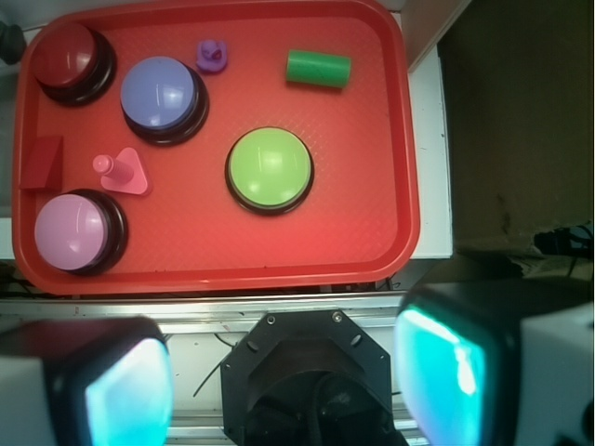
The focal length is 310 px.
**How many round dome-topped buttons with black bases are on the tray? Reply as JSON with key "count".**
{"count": 4}

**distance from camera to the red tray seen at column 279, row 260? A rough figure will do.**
about 297 millimetres

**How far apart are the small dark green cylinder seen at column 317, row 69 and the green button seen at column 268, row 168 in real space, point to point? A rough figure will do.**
about 110 millimetres

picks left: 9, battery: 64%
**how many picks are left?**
9 picks left

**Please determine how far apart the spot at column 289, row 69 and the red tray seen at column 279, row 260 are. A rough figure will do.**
about 185 millimetres

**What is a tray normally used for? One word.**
Carrying

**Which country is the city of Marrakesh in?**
Marrakesh is in Morocco.

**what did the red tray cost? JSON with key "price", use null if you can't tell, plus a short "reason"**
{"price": null, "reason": "can't tell the price from a photo"}

